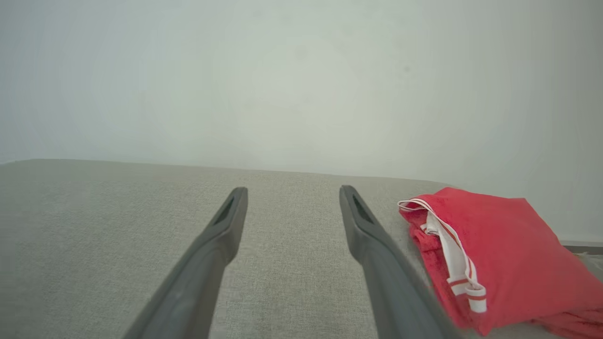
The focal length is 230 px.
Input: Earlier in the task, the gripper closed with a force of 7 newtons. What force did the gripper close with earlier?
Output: It closed with a force of 7 newtons.
Input: The garment seen at (494, 254) and pixel (415, 213): which one is nearer to the camera? Reply in plain English.
Output: Of the two, the garment seen at (494, 254) and pixel (415, 213), the one nearest the camera is the garment seen at (494, 254).
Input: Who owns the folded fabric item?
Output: The photo can't show who owns it.
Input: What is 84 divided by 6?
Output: It is 14.
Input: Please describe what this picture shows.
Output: A gripper's dark fingers point over a grey surface, with a red folded cloth with white striped trim on the right and a pale wall behind.
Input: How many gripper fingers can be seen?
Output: There are two gripper fingers in view.
Input: Give me the direct distance from the garment seen at (494, 254) to pixel (539, 93). Reply in plain English.
Output: From the garment seen at (494, 254) to pixel (539, 93) it is 22.4 inches.
Input: I'd like the distance from the camera to pixel (539, 93). Reply in plain English.
Output: Relative to the camera, pixel (539, 93) sits at a depth of 20.7 inches.
Input: Find the depth of pixel (219, 196). Reply in plain English.
Output: The picture puts pixel (219, 196) at a depth of 14.8 inches.
